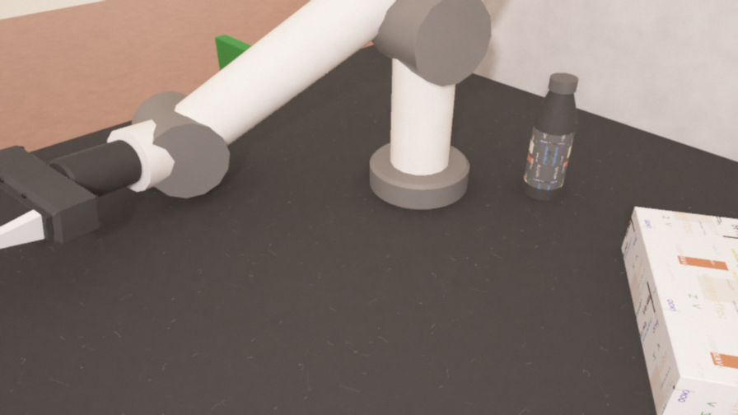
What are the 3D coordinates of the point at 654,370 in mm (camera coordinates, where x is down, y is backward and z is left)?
(130, -448, -228)

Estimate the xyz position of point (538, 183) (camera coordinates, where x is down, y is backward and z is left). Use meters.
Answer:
(-0.029, -0.664, -0.200)

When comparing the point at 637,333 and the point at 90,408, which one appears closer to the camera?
the point at 90,408

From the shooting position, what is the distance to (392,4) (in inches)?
22.55

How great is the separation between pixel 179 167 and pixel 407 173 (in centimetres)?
25.8

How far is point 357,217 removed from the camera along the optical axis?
64.5cm

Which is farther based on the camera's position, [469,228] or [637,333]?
[469,228]

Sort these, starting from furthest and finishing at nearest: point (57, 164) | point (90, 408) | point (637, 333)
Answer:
point (57, 164)
point (637, 333)
point (90, 408)

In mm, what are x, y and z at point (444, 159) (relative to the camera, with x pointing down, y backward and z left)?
(-56, -658, -88)

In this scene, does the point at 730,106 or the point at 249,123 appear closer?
the point at 249,123

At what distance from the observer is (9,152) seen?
1.790 ft

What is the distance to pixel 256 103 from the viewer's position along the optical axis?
613mm

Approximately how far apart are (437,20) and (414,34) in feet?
0.084

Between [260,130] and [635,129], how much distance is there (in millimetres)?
552

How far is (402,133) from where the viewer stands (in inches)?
25.03

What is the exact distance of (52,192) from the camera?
0.508 meters

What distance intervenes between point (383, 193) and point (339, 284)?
0.151 m

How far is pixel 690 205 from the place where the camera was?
665 mm

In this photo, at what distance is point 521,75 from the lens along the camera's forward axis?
943 millimetres

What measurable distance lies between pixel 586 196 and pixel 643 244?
16.7 centimetres

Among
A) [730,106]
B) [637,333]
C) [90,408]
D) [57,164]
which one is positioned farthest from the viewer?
[730,106]

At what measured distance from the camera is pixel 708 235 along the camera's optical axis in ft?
1.728

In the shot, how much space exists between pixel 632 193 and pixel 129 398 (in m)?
0.589
